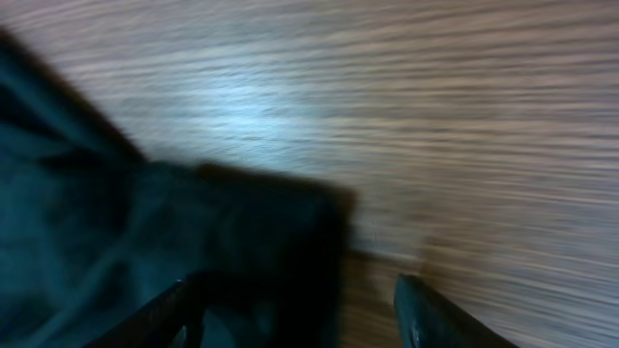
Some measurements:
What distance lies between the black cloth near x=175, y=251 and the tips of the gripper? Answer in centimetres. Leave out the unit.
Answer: 6.3
